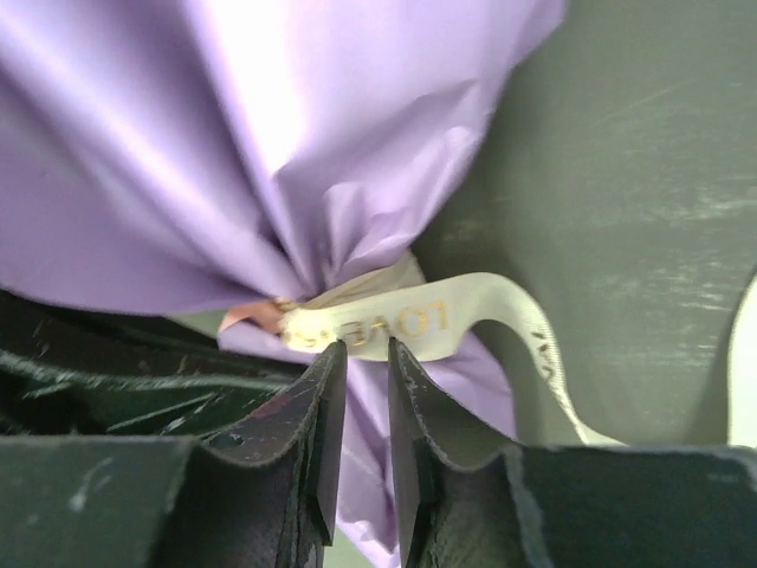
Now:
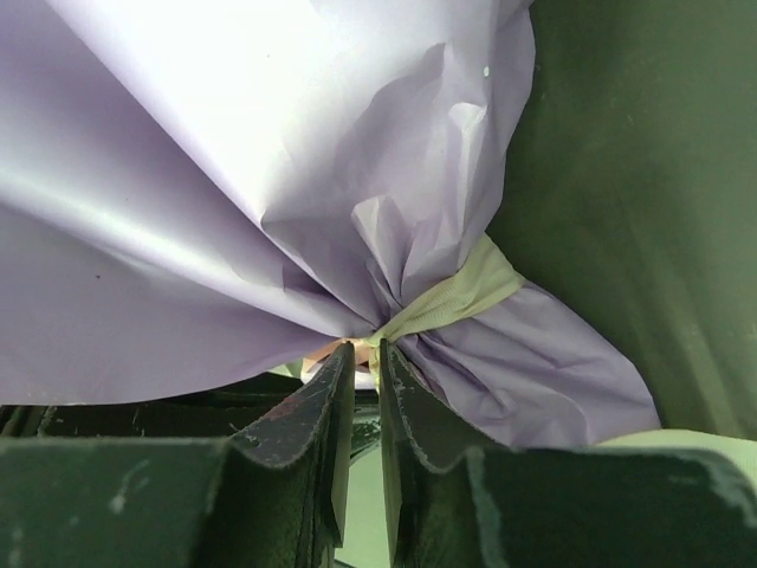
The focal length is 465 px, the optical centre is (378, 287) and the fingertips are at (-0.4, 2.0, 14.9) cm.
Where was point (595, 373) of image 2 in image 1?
[473, 369]
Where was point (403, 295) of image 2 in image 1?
[342, 273]
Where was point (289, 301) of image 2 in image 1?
[253, 252]
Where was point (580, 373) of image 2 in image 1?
[462, 368]
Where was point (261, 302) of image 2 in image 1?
[229, 244]
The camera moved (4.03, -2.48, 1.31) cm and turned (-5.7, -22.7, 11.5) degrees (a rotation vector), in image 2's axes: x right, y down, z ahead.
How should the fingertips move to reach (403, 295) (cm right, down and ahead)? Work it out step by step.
Same point in image 1: (342, 273)
Lens distortion: small
Without the rotation = (342, 273) rotated by (5.7, 22.7, -11.5) degrees = (524, 213)
Shift in x = 524 - 403 = 121 px
Pixels from centre = 524 - 378 = 146 px
Depth = (focal length × move right - pixels from centre × move ahead) / shift = (465 × 4.03 - 146 × 1.31) / 121 = (1873.95 - 191.26) / 121 = 1682.69 / 121 = 13.9 cm
Right of the camera = (x - centre x) × depth / focal length = (403 - 378) × 13.9 / 465 = 0.7 cm
Down from the camera = (y - centre y) × depth / focal length = (295 - 287) × 13.9 / 465 = 0.2 cm
From the fingertips = (right, down, depth) - fingertips = (0.7, 0.2, 13.9) - (-0.4, 2.0, 14.9) = (1.1, -1.8, -1.0) cm
Would closing now pinch that exact spot? no
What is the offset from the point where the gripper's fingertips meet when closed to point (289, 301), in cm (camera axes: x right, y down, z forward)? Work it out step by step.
Same point in image 1: (253, 252)
Lens distortion: small
Without the rotation = (253, 252) rotated by (5.7, 22.7, -11.5) degrees = (430, 213)
Shift in x = 430 - 289 = 141 px
Pixels from centre = 430 - 378 = 52 px
Depth = (focal length × move right - pixels from centre × move ahead) / shift = (465 × 4.03 - 52 × 1.31) / 141 = (1873.95 - 68.12) / 141 = 1805.83 / 141 = 12.8 cm
Right of the camera = (x - centre x) × depth / focal length = (289 - 378) × 12.8 / 465 = -2.4 cm
Down from the camera = (y - centre y) × depth / focal length = (301 - 287) × 12.8 / 465 = 0.4 cm
From the fingertips = (right, down, depth) - fingertips = (-2.4, 0.4, 12.8) - (-0.4, 2.0, 14.9) = (-2.0, -1.6, -2.1) cm
Would closing now pinch that exact spot? no
